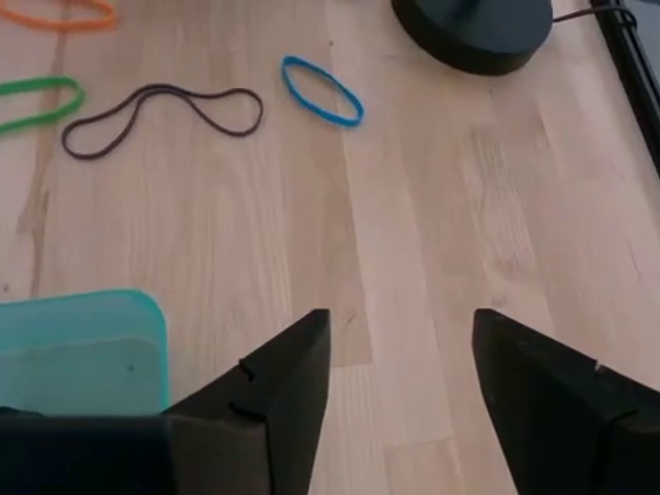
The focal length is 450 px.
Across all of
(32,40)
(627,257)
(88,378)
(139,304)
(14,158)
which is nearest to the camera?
(139,304)

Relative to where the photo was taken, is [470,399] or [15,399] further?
[470,399]

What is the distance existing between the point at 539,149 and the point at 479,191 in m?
0.080

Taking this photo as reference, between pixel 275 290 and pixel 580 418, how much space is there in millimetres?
229

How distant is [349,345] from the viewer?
27.5 cm

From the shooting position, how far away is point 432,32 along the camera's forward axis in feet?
1.198

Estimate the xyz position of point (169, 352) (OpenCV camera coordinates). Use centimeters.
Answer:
(-8.9, 5.9, 25.4)

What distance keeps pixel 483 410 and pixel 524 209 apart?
0.521 feet

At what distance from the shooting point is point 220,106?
0.319m

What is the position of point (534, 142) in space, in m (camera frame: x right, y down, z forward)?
(0.174, -0.090, 0.370)

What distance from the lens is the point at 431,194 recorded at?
32.9cm

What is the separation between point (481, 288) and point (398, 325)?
0.232 ft

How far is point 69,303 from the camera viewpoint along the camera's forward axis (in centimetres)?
22.0

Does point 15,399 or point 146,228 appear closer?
point 15,399

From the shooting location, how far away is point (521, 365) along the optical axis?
7.8 centimetres

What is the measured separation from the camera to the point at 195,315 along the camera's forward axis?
10.41 inches

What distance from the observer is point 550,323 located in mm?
309
